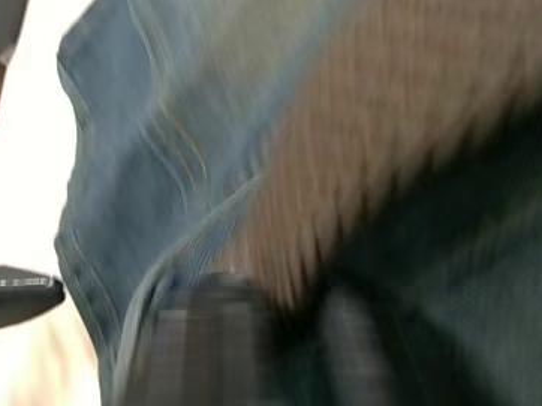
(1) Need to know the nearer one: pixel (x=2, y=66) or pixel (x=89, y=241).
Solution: pixel (x=89, y=241)
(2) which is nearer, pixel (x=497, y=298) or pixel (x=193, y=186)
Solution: pixel (x=497, y=298)
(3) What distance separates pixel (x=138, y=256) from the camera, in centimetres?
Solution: 20.3 centimeters
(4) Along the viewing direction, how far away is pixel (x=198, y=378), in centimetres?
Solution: 6.1 centimeters
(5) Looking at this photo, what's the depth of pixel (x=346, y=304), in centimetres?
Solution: 7.6 centimeters
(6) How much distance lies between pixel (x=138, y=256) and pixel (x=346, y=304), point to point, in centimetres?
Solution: 14.0 centimeters
